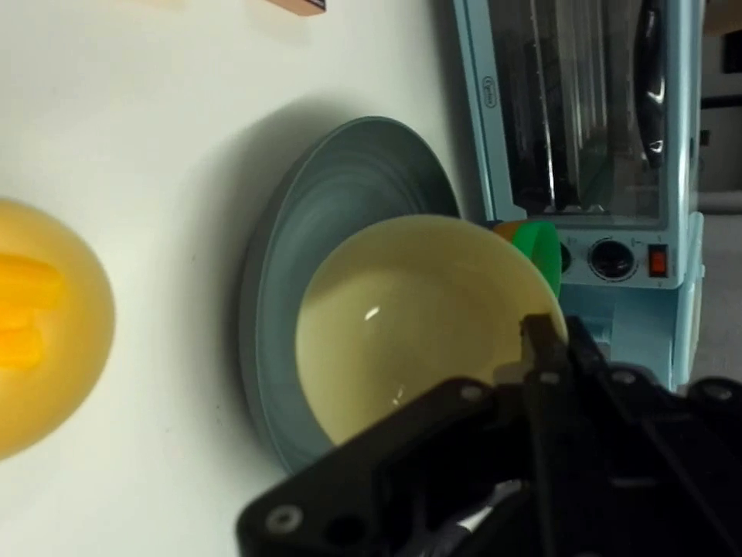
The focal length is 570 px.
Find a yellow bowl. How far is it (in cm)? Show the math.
Pixel: (424, 291)
Endpoints: (296, 358), (531, 264)
Size in the image = √((531 − 296)² + (358 − 264)²) = 253 px
True size ≈ 8.0 cm
Depth = focal length × true size ÷ size in the image = 570 × 8.0 ÷ 253 = 18.0 cm
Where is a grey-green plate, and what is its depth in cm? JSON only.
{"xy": [369, 179], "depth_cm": 39.1}
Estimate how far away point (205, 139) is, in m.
0.281
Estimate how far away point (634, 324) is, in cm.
54.1
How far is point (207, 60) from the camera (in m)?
0.280
